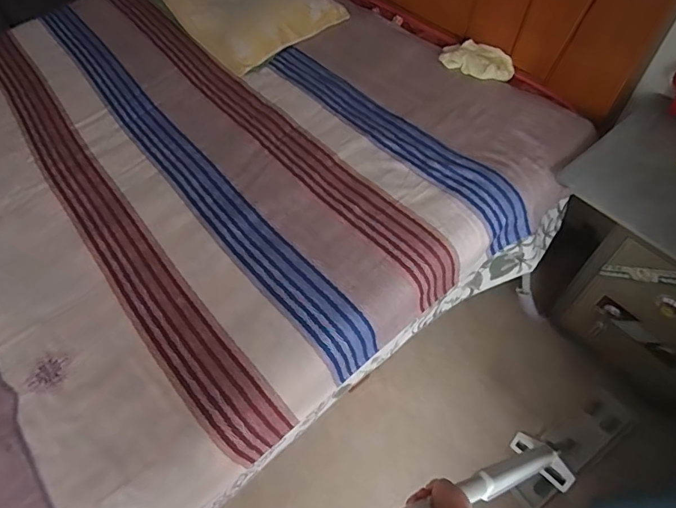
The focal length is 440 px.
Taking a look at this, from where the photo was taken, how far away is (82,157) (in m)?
1.195

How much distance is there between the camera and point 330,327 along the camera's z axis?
2.876ft

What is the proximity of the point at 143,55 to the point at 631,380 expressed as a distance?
1.753 meters

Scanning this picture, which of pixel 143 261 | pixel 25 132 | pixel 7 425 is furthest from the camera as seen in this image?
pixel 25 132

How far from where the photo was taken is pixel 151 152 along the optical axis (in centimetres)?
119.3

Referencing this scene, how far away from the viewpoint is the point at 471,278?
1.121m

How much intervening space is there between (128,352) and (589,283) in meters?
1.109

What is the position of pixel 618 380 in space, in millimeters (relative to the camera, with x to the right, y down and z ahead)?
(777, 348, 1248)

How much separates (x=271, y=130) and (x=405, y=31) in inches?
22.55

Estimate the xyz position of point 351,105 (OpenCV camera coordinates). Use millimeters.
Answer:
(37, -414, 1221)

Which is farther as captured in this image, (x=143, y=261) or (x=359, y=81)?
(x=359, y=81)

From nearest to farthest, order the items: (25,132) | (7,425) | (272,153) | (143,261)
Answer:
(7,425), (143,261), (272,153), (25,132)

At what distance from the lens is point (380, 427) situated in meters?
1.345

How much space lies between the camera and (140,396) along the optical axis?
2.749 feet

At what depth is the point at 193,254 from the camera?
1.001m

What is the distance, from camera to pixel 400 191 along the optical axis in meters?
1.045

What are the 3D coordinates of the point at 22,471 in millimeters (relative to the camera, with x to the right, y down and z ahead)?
(-551, 378, 770)

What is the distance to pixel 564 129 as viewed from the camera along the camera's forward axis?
111.7 centimetres

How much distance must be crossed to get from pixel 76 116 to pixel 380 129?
0.898 meters

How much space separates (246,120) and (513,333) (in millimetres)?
1050

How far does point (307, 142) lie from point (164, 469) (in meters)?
0.806

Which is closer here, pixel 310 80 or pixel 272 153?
pixel 272 153

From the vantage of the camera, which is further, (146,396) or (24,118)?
(24,118)
